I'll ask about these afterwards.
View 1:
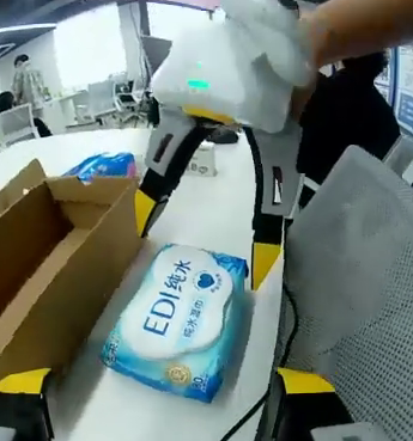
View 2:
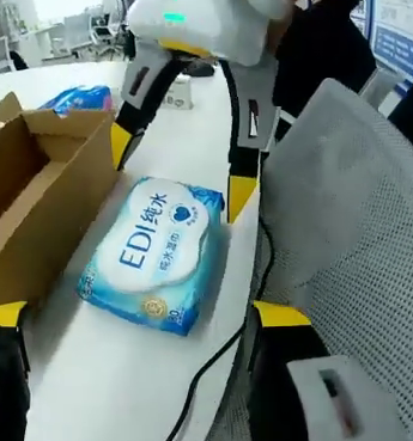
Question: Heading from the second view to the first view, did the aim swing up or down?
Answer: Up.

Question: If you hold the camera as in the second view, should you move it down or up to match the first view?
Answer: Up.

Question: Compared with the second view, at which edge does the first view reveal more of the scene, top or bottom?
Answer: Top.

